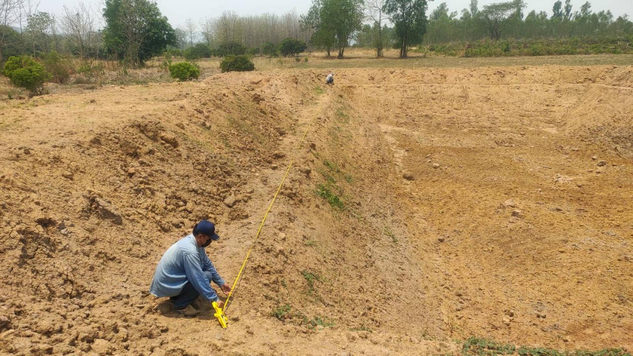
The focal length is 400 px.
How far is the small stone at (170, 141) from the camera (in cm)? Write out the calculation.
Edges: (160, 135), (179, 145)
True size ≈ 38.3 cm
Size in pixels = √((179 - 160)² + (145 - 135)²) = 21 px
Depth = focal length · true size / size in pixels = 400 · 38.3 / 21 = 729.5 cm
